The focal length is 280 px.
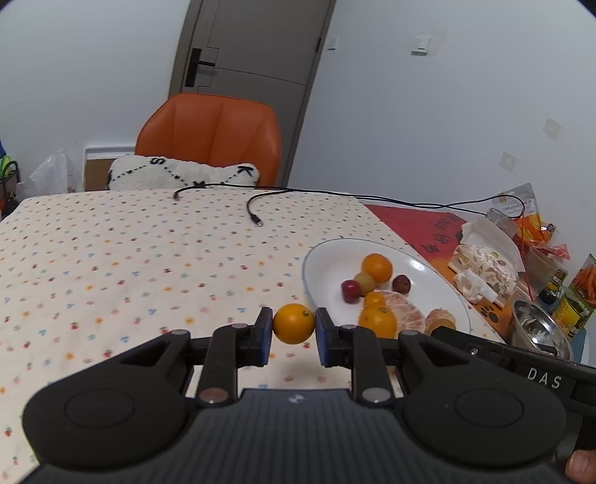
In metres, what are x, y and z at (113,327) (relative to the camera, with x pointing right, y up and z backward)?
(-0.162, -0.070, -0.200)

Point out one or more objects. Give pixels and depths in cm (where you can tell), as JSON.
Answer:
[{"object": "orange chair", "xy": [212, 137], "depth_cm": 83.9}, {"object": "white plate", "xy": [324, 256], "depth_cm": 32.7}, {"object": "steel bowl", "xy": [539, 329]}, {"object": "red mat", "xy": [409, 220], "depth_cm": 63.1}, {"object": "white cushion", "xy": [178, 172], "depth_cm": 74.2}]

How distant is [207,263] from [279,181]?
65.80 inches

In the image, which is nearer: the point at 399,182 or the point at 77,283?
the point at 77,283

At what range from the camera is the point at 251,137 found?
0.823m

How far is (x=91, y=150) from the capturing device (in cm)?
121.1

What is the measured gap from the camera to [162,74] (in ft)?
3.909

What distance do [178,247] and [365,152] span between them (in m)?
1.137

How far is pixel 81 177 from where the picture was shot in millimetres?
1186

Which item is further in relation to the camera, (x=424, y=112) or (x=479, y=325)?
(x=424, y=112)

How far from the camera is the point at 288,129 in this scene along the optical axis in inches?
68.02

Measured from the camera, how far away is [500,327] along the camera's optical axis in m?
0.339

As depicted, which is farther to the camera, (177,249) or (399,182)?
(399,182)

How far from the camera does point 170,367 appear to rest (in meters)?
0.070

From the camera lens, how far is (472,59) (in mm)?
677

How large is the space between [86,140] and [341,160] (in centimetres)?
147.8

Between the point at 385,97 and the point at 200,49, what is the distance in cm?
104.1

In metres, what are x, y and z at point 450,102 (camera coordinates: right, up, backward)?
(0.577, 0.544, -0.812)
